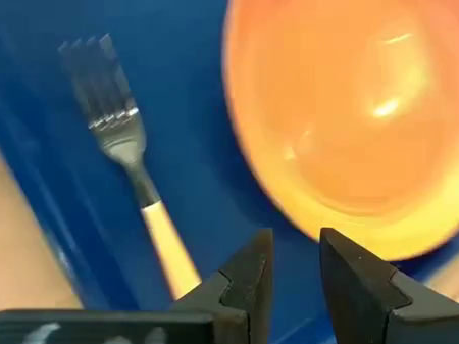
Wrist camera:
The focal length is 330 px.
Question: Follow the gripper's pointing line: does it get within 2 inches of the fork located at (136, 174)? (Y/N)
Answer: N

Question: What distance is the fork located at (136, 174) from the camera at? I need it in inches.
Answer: 7.5

